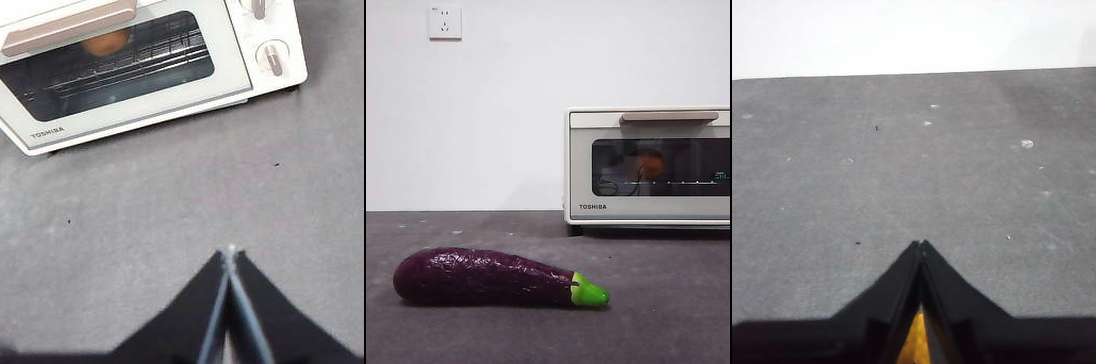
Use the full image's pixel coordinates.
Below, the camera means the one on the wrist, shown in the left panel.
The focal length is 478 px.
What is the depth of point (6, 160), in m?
0.642
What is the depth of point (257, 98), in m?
0.598
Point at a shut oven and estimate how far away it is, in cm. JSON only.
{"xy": [128, 52], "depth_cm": 50.7}
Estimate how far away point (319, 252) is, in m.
0.449
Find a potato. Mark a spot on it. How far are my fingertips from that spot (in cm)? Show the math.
Where the fingertips would meet: pixel (232, 261), depth ≈ 13.4 cm
Potato: pixel (106, 44), depth ≈ 49.6 cm
Ahead = object depth − fingertip depth = 49.6 − 13.4 = 36.2 cm
Right of the fingertips ≈ -13.1 cm
Down from the fingertips ≈ -15.4 cm
Distance = √(ahead² + right² + down²) = √(36.2² + (-13.1)² + (-15.4)²) = 41.5 cm
